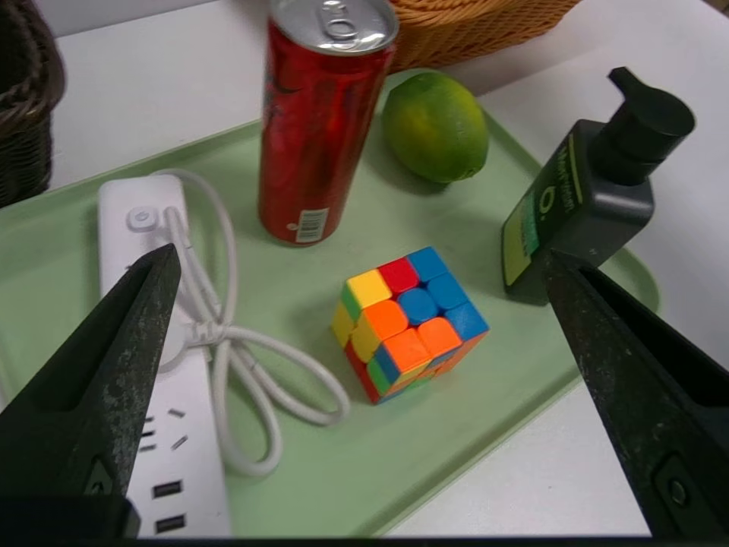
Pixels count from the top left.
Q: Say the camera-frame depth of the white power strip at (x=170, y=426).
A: about 21.9 centimetres
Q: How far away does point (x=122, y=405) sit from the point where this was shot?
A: about 8.2 centimetres
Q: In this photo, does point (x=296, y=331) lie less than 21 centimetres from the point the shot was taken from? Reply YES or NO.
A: NO
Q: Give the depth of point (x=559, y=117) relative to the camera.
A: about 44.5 centimetres
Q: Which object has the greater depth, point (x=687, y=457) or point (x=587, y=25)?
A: point (x=587, y=25)
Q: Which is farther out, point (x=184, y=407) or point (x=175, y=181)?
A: point (x=175, y=181)
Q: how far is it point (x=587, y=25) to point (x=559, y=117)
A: about 16.6 centimetres
